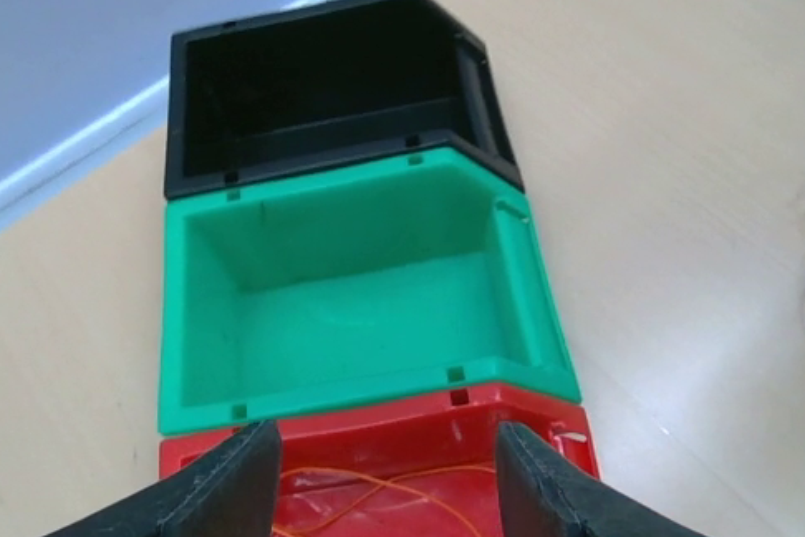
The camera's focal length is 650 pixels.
Is the black bin at [351, 80] still farther away than 20 inches along the line the tool tip is pointing?
(a) Yes (b) No
Answer:
(b) No
Relative to the gripper, is the black bin at [351, 80] on the left?
(a) No (b) Yes
Answer:
(b) Yes
